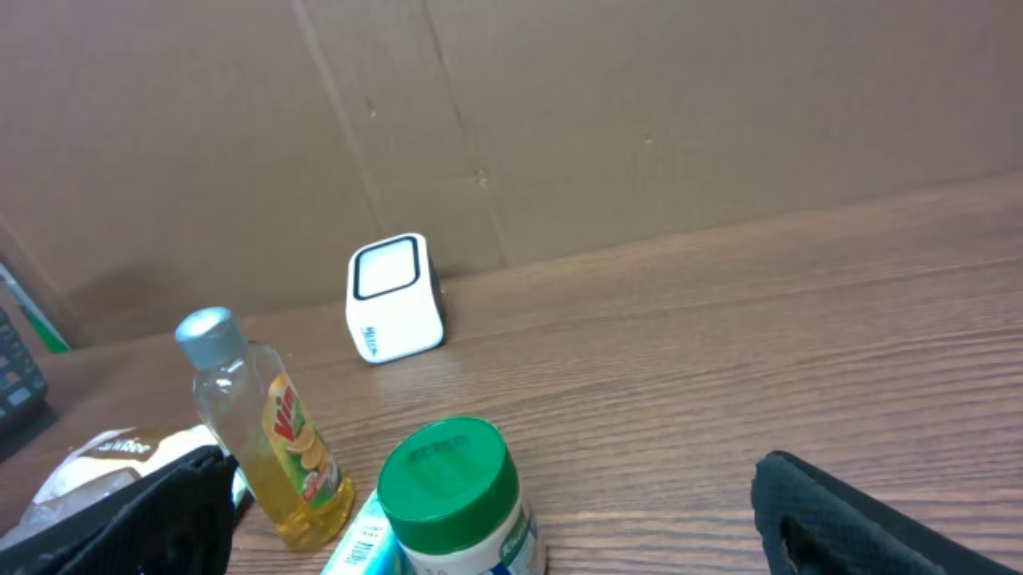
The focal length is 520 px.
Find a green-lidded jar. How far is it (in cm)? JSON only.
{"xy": [453, 502], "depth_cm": 22.9}
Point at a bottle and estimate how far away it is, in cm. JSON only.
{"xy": [253, 414], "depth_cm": 30.1}
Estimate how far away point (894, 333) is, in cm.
36.0
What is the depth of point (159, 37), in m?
0.60
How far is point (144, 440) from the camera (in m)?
0.46
